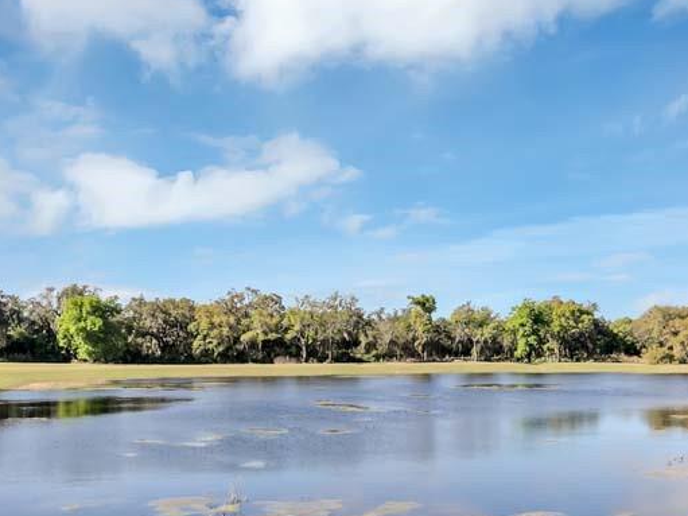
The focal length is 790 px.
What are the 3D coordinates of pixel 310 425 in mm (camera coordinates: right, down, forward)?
(-1786, 9071, 41148)

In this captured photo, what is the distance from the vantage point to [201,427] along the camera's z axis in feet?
130

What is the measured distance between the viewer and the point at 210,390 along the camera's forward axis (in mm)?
70532

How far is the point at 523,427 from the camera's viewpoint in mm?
39931

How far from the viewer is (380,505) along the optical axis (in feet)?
70.8

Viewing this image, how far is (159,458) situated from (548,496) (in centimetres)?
1482

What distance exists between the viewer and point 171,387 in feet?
246

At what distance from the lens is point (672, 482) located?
24953 mm

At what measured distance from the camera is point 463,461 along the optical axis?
29.3 metres

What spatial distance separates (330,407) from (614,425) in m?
18.8

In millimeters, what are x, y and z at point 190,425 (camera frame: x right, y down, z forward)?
(-8128, 9028, 41005)

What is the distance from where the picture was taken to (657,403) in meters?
55.1

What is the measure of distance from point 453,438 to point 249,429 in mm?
10448

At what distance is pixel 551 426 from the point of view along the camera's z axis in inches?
1599

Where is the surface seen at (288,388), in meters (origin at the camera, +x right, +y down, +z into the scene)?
(-5.13, 12.52, 72.50)
